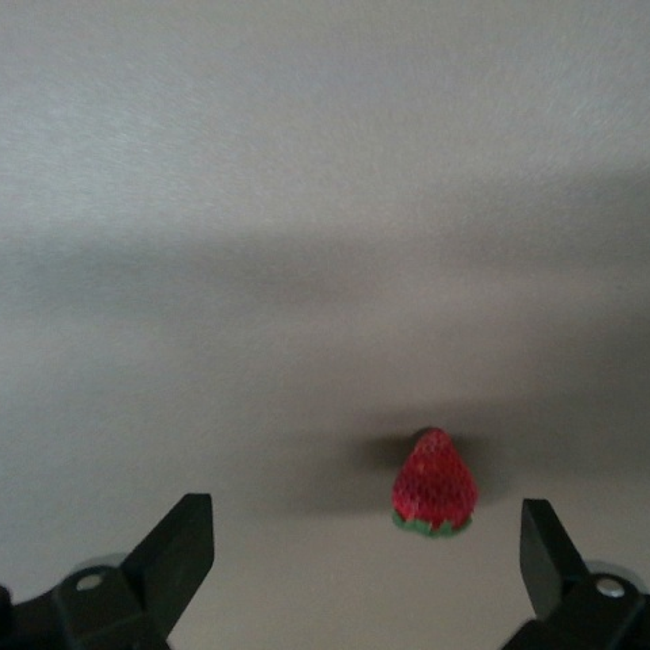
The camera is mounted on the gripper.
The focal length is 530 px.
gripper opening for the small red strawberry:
1.1 in
